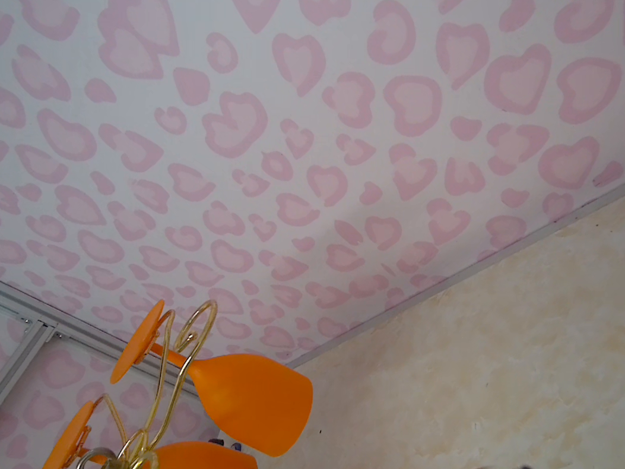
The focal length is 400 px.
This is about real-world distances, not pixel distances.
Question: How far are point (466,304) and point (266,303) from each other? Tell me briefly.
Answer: My estimate is 376 millimetres.

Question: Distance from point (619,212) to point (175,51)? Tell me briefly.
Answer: Estimated: 556 millimetres.

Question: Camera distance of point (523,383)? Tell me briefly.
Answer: Estimated at 411 millimetres.

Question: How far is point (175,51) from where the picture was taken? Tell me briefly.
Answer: The camera is 507 millimetres from point (175,51).

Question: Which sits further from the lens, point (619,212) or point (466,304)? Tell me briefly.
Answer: Point (466,304), I'd say.

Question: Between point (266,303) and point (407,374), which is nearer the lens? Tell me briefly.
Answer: It looks like point (407,374) is nearer.

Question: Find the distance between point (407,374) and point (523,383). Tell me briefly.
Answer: Just about 183 millimetres.

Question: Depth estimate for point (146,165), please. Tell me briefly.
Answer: About 620 millimetres.

